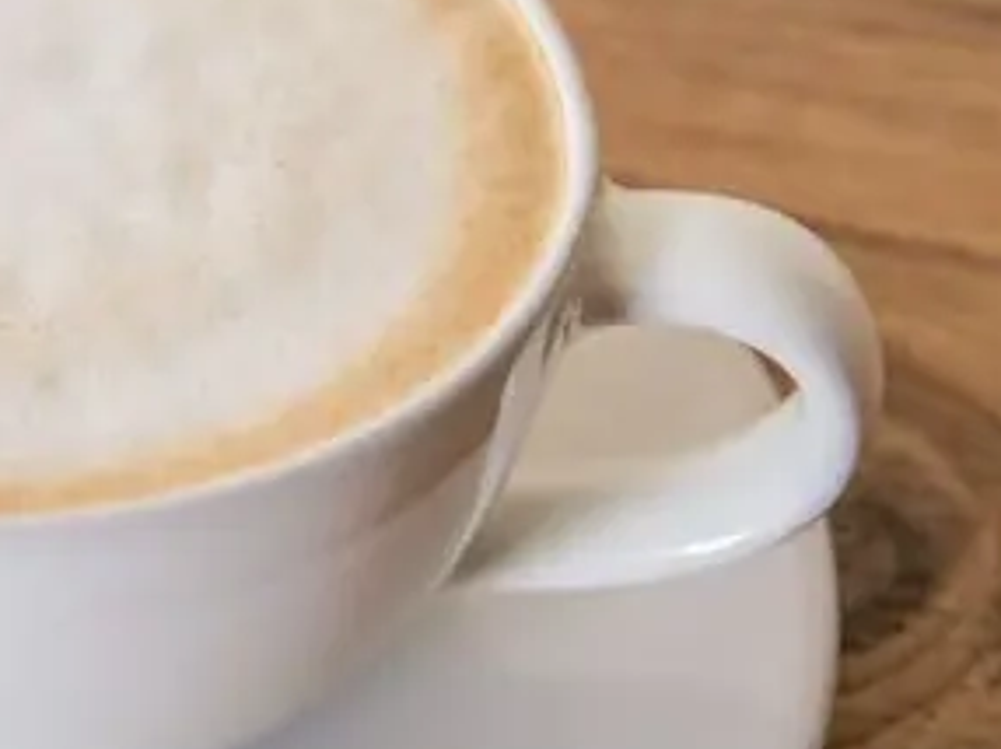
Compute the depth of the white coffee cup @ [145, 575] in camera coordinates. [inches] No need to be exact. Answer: Approximately 14 inches.
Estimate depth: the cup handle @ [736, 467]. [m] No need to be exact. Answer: Approximately 0.39 metres.
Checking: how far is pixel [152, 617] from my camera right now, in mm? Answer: Approximately 363 millimetres.
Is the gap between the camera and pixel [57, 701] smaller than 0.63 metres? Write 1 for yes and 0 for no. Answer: 1
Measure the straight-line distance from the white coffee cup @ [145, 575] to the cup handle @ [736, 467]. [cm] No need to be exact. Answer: Approximately 6 centimetres.
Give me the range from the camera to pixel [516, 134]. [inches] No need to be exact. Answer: Approximately 15 inches.
